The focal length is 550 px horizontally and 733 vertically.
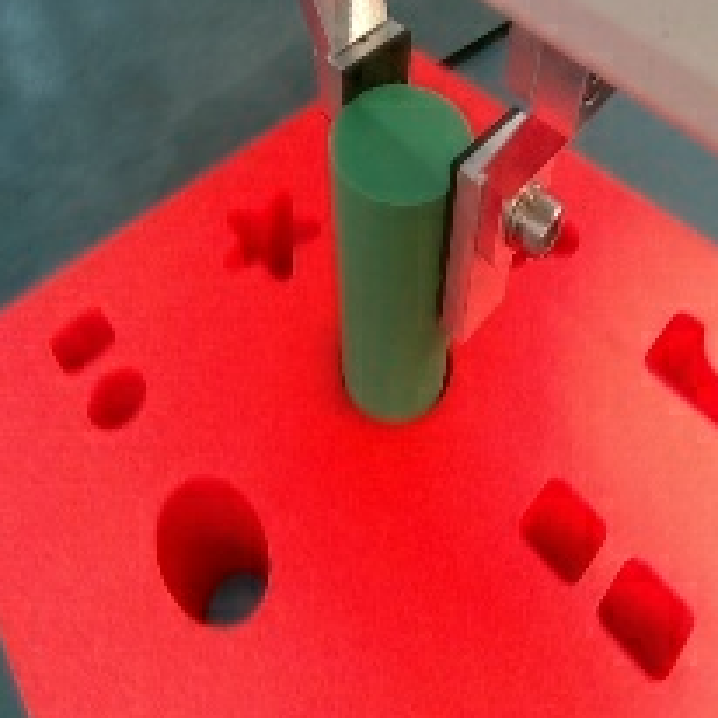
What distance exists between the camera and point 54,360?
183 mm

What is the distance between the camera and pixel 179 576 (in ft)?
0.53

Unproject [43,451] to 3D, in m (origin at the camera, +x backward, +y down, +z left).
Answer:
(-0.166, 0.021, 0.094)

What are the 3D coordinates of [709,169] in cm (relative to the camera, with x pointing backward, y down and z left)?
(-29.7, -8.0, -19.7)

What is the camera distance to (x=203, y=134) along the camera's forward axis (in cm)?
28.9

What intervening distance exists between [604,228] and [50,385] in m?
0.20

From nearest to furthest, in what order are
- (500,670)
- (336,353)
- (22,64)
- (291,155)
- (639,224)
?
(500,670)
(336,353)
(639,224)
(291,155)
(22,64)

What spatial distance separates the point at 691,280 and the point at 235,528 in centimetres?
16.7

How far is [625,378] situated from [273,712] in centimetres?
12.5

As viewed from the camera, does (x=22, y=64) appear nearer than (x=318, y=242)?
No

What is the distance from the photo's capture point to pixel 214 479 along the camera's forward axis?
159mm

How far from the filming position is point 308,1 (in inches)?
4.71

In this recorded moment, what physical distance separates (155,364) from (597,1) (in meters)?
0.15

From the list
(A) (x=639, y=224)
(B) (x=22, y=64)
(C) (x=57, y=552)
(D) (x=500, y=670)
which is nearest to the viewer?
(D) (x=500, y=670)

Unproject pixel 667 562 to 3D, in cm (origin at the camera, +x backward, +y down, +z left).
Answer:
(-13.8, 4.0, -8.0)

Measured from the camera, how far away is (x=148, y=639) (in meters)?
0.14

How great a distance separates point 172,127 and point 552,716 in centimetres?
26.1

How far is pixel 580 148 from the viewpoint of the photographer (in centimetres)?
31.1

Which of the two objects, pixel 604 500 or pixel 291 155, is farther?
pixel 291 155

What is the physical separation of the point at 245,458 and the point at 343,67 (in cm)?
8.5

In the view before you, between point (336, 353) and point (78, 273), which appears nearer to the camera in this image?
point (336, 353)

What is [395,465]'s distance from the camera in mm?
157

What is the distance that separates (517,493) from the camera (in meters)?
0.15
